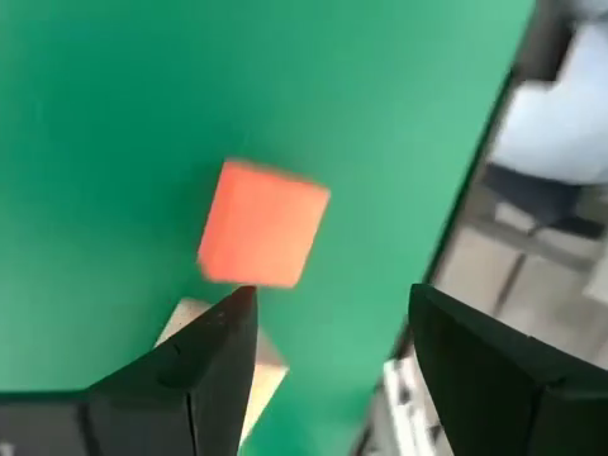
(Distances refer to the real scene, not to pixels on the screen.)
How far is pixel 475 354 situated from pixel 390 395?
140mm

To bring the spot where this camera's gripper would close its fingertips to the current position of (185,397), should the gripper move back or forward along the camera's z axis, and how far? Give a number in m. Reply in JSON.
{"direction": "back", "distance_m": 0.056}

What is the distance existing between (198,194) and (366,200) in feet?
0.21

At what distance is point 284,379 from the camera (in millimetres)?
167

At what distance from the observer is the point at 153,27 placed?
9.8cm

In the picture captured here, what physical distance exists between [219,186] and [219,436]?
0.07 metres

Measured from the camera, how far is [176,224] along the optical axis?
0.12m

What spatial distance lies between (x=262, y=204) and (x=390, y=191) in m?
0.06

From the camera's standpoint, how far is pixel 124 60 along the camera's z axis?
3.83 inches

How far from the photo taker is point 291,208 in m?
0.11

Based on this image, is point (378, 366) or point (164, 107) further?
point (378, 366)

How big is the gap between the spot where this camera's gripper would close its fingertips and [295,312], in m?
0.05

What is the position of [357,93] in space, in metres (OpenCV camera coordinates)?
(0.017, -0.043, 0.132)

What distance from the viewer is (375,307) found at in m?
0.18

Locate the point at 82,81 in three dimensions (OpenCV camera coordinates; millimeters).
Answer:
(-52, -34, 95)

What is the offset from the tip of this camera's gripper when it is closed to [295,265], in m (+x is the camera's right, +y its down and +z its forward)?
(-0.010, -0.009, 0.013)

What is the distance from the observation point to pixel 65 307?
11.3 centimetres

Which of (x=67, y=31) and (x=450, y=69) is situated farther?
(x=450, y=69)

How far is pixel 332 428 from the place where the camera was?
7.75 inches

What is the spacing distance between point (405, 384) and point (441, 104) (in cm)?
13.3

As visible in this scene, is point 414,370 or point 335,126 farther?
point 414,370

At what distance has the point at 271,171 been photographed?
0.401ft

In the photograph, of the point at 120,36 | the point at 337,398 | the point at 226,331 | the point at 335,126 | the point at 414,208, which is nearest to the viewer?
the point at 226,331

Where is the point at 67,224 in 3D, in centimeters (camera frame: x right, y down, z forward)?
(-6.1, -0.1, 10.5)

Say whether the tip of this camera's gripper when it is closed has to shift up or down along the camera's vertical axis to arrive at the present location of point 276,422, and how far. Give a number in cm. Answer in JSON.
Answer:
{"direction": "down", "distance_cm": 6.3}

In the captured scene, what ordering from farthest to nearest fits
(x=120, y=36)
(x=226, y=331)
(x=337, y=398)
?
1. (x=337, y=398)
2. (x=120, y=36)
3. (x=226, y=331)

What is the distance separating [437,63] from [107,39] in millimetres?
106
